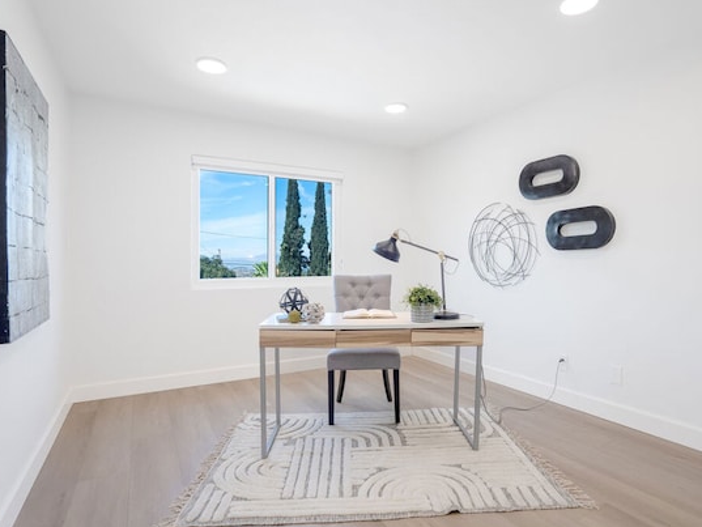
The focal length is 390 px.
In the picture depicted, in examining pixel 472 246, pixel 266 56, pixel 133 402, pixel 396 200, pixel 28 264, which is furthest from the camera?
pixel 396 200

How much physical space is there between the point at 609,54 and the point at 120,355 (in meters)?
4.12

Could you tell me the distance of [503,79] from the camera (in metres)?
2.74

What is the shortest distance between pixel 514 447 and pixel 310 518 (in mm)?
1226

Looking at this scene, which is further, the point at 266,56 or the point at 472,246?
the point at 472,246

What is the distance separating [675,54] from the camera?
2208 mm

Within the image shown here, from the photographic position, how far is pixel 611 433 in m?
2.34

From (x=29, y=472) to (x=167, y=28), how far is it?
7.77 ft

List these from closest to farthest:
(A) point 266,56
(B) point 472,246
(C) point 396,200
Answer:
(A) point 266,56 → (B) point 472,246 → (C) point 396,200

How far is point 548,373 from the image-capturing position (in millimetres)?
2948

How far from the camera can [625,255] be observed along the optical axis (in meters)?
2.45

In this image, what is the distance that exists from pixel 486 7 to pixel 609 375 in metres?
2.40

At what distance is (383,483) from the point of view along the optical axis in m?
1.89

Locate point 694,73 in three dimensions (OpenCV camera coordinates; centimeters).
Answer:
(199, -110, 213)

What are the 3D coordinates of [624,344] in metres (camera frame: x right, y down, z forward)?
(1.81, 0.53, 2.46)

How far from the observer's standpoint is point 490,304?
3502 mm

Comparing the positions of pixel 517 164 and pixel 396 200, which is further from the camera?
pixel 396 200

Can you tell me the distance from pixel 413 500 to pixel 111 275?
2832 mm

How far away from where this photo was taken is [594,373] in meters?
2.63

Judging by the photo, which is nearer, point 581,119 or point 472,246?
point 581,119

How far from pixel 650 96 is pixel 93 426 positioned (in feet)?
13.5

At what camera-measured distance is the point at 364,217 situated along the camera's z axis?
4.33 meters

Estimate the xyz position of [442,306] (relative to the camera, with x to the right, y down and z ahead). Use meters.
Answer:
(0.59, 0.28, 2.48)
